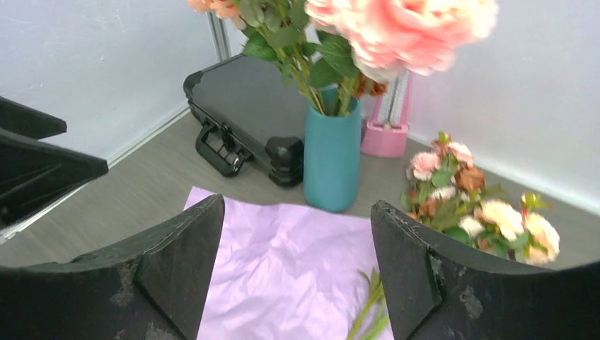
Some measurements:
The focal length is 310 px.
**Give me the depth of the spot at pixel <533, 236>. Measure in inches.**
17.8 inches.

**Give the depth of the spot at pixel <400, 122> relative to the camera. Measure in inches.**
23.6 inches.

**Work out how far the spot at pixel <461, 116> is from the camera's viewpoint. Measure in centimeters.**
60.1 centimeters.

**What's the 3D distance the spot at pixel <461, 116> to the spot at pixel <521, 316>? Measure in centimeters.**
62.8 centimeters.

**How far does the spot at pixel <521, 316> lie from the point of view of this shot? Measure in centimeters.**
5.3 centimeters.

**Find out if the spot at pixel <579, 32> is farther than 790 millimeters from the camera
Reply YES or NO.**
NO.

